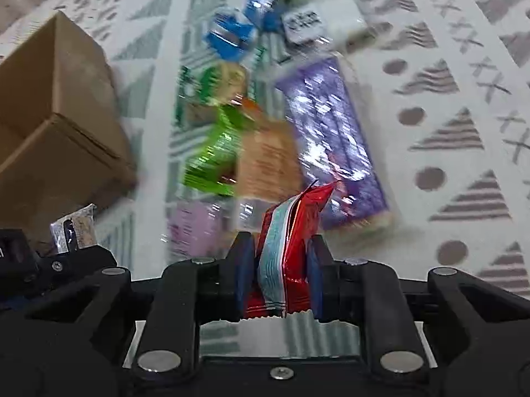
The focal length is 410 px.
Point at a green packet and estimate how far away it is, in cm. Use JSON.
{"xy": [209, 171], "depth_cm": 26.6}
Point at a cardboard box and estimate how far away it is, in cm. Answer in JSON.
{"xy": [43, 144], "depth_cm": 24.5}
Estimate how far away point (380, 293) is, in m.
0.081
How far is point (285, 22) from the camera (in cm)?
31.3
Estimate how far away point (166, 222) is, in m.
0.289
